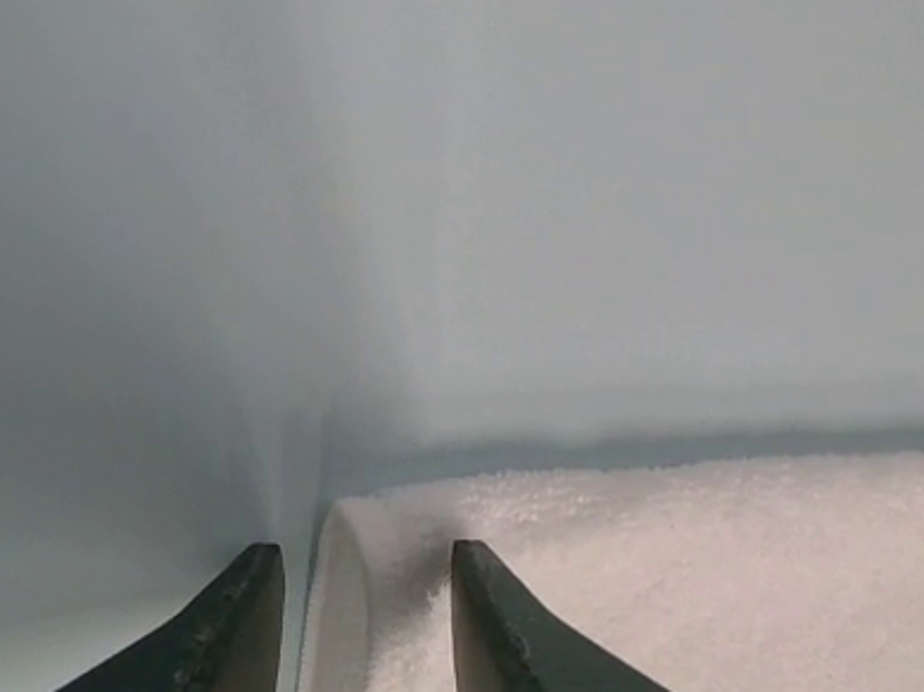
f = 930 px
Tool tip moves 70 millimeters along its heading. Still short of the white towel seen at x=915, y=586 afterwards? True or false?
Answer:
false
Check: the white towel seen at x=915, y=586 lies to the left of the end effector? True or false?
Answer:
false
